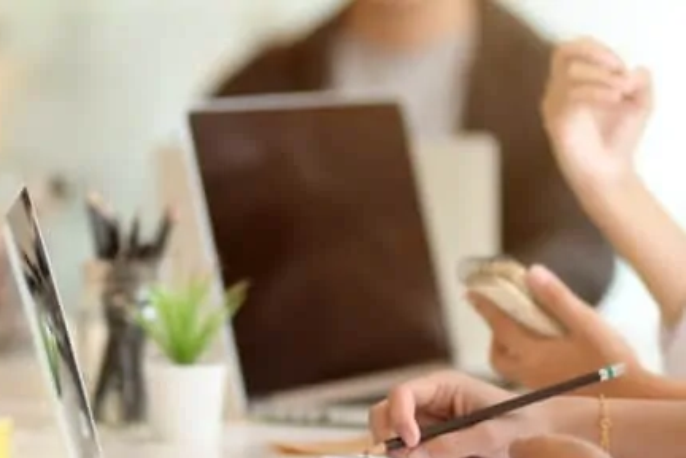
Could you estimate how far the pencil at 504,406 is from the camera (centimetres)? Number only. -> 149.7
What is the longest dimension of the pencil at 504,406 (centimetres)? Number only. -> 16.8
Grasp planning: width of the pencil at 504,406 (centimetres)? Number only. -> 0.6
